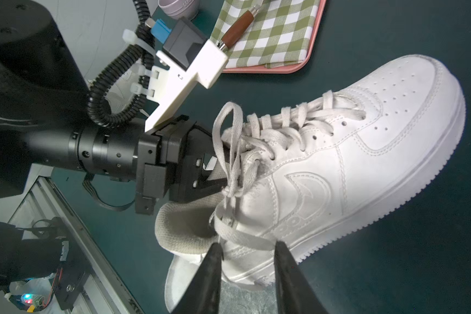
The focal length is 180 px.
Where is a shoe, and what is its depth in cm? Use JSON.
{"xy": [328, 163], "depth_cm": 14.6}
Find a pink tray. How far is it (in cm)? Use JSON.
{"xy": [259, 69], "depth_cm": 32.3}
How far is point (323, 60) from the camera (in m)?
0.30
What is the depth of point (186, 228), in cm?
16.4
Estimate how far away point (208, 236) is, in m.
0.17
